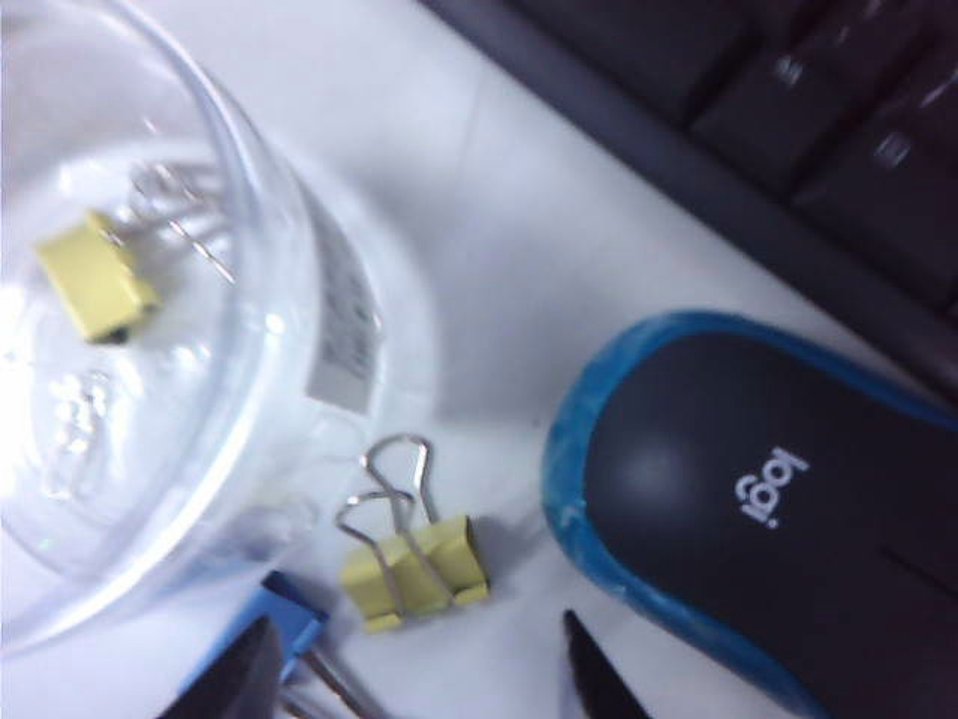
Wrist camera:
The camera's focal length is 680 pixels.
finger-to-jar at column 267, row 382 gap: 4.0 centimetres
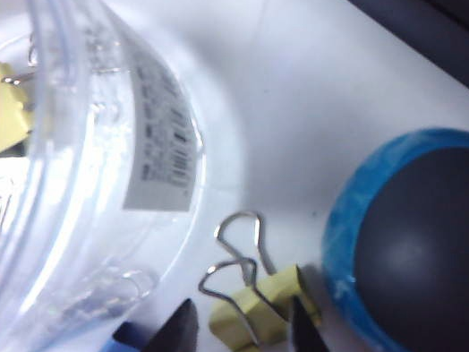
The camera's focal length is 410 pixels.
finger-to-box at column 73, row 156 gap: 5.2 centimetres
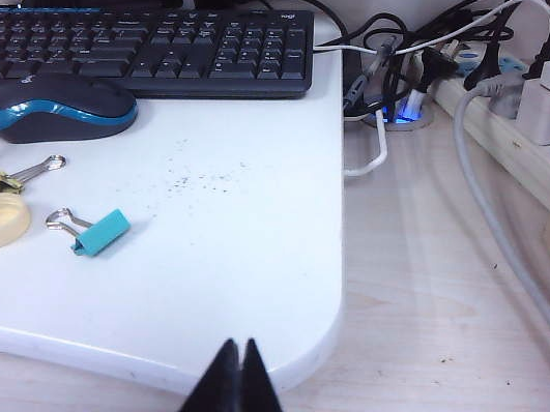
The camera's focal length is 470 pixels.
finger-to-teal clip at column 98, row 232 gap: 16.3 centimetres
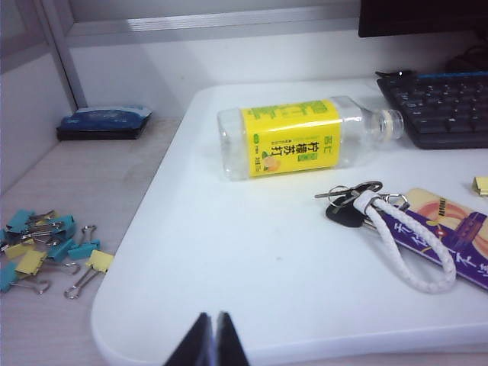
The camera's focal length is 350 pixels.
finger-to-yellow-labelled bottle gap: 22.8 centimetres
